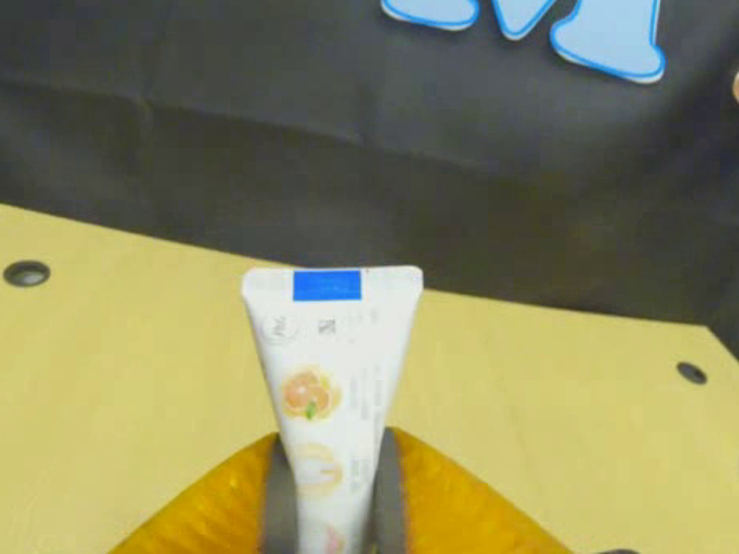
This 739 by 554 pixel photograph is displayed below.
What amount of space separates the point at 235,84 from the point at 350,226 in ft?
0.851

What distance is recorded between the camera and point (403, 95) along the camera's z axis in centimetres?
59.6

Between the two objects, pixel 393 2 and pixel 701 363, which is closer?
pixel 393 2

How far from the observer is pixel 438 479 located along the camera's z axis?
11.7cm

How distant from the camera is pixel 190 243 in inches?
27.49

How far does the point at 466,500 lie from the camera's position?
0.350 feet

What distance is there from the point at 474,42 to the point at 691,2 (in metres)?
0.328

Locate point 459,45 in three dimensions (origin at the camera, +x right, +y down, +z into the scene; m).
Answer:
(0.114, -0.313, 0.559)

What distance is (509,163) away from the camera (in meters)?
0.635

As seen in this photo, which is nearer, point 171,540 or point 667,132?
point 171,540

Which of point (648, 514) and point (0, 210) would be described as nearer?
point (648, 514)

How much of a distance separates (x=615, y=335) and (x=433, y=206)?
1.243 ft

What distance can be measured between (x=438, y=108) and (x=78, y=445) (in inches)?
22.40

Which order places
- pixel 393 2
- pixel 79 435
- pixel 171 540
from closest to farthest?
pixel 171 540 → pixel 79 435 → pixel 393 2

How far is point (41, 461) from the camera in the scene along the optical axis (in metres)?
0.324

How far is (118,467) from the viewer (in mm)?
350

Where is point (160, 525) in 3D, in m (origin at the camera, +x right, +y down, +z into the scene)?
(-0.042, 0.061, 0.091)

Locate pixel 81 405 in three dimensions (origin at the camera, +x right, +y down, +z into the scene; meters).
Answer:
(-0.250, 0.135, 0.392)

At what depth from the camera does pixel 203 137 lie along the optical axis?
2.032 ft

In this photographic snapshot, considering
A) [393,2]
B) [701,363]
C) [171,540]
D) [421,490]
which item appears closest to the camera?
[171,540]

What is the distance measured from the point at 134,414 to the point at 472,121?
1.745 ft

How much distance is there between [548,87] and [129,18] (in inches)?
21.63

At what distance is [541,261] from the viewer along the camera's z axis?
2.325ft
